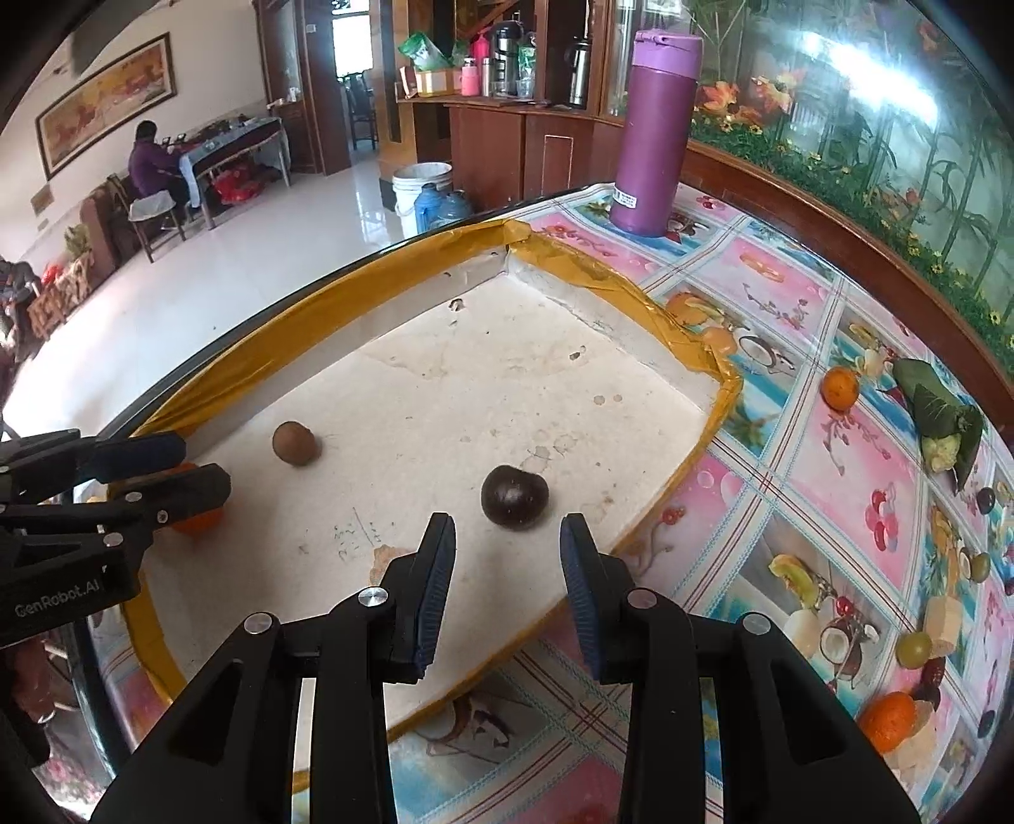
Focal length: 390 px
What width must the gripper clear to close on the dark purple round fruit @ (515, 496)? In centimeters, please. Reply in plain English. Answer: A gripper closing on the dark purple round fruit @ (515, 496) needs an opening of about 2.6 centimeters.
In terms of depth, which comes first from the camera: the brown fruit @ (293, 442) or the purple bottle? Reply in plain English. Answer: Of the two, the brown fruit @ (293, 442) and the purple bottle, the one nearest the camera is the brown fruit.
